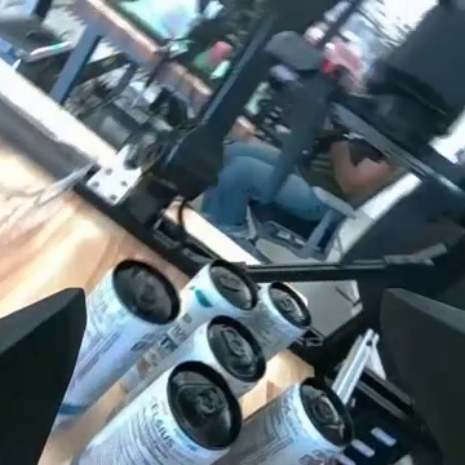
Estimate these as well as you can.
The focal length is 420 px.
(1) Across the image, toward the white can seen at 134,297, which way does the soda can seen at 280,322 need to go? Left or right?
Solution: left
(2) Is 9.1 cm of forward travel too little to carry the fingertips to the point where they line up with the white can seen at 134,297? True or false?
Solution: true
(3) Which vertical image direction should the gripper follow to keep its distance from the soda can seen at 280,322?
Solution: up
